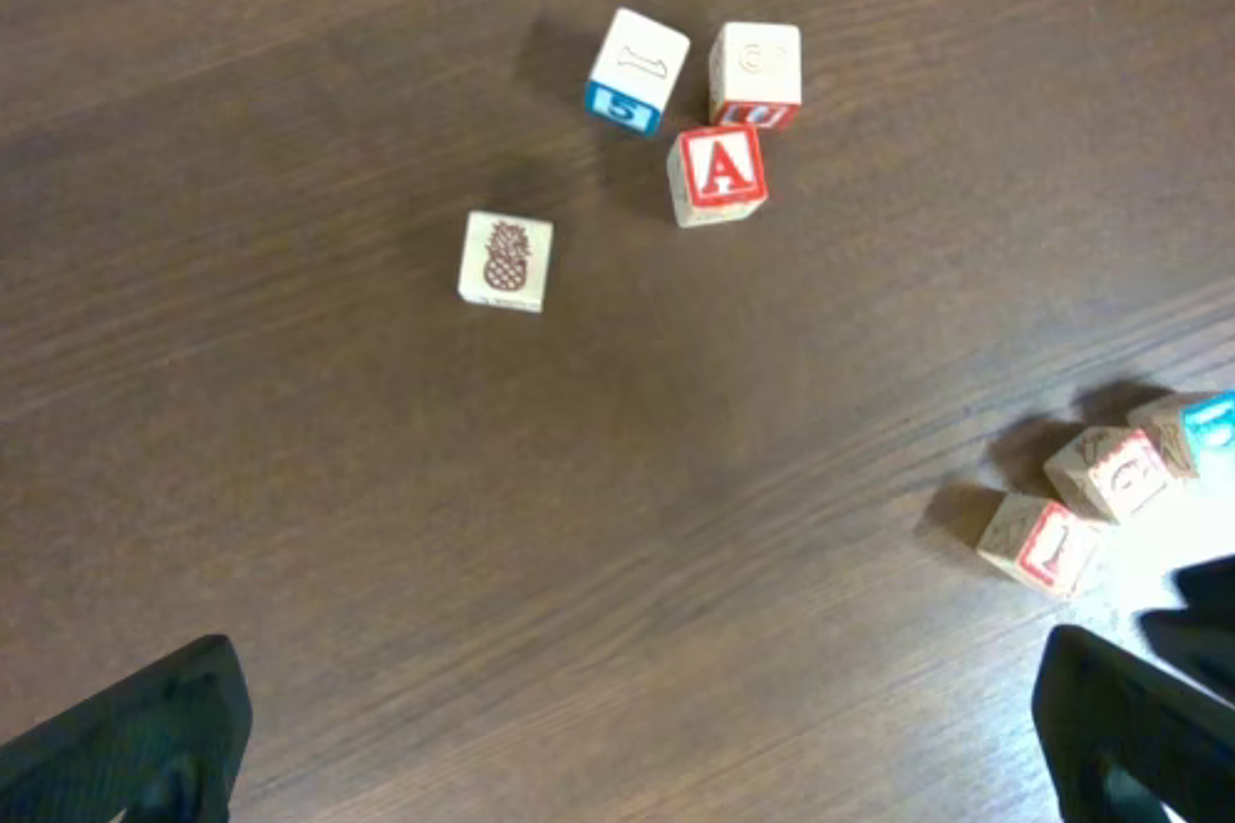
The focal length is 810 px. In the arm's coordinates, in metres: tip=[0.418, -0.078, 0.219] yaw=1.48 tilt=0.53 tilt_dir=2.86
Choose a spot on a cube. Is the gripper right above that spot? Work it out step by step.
Cube: pixel (641, 55)
Going straight down, the gripper lands at: (580, 511)
Gap right in the image ≈ 0.018 m
Gap up in the image ≈ 0.172 m
Image right, in the arm's axes = (cos(yaw), sin(yaw)) = (cos(1.48), sin(1.48)) = (0.091, 0.996)
Image up, in the arm's axes = (-sin(yaw), cos(yaw)) = (-0.996, 0.091)
Move = gap right × image right + gap up × image up = 0.018 × (0.091, 0.996) + 0.172 × (-0.996, 0.091) = (-0.170, 0.034) m
New position = tip + move = (0.418, -0.078) + (-0.170, 0.034) = (0.248, -0.044) m
Length of the move = √((-0.170)² + 0.034²) = 0.173 m
Lined up (within 0.02 m)? 0.173 ≥ 0.02, so no
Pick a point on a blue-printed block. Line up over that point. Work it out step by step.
Blue-printed block: pixel (608, 102)
Going straight down, the gripper lands at: (580, 511)
Gap right in the image ≈ 0.008 m
Gap up in the image ≈ 0.159 m
Image right, in the arm's axes = (cos(yaw), sin(yaw)) = (cos(1.48), sin(1.48)) = (0.091, 0.996)
Image up, in the arm's axes = (-sin(yaw), cos(yaw)) = (-0.996, 0.091)
Move = gap right × image right + gap up × image up = 0.008 × (0.091, 0.996) + 0.159 × (-0.996, 0.091) = (-0.158, 0.022) m
New position = tip + move = (0.418, -0.078) + (-0.158, 0.022) = (0.260, -0.056) m
Length of the move = √((-0.158)² + 0.022²) = 0.160 m
Lined up already (within 0.02 m)? 0.160 ≥ 0.02, so no
